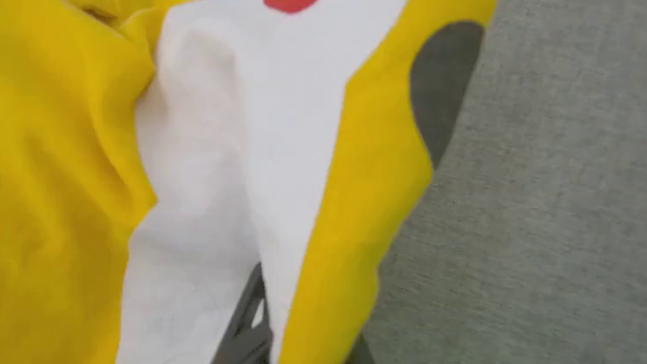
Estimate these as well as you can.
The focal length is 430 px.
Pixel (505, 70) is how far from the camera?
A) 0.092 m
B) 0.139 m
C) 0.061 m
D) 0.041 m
B) 0.139 m
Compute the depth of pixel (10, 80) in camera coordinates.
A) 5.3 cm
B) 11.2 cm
B) 11.2 cm
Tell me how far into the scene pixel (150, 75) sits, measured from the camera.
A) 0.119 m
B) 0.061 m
A) 0.119 m
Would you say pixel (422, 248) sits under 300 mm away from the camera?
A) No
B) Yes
B) Yes
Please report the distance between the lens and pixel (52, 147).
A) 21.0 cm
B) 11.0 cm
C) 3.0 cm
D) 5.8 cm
B) 11.0 cm
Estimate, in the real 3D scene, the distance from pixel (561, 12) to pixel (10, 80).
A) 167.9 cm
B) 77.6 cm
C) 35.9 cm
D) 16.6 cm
D) 16.6 cm
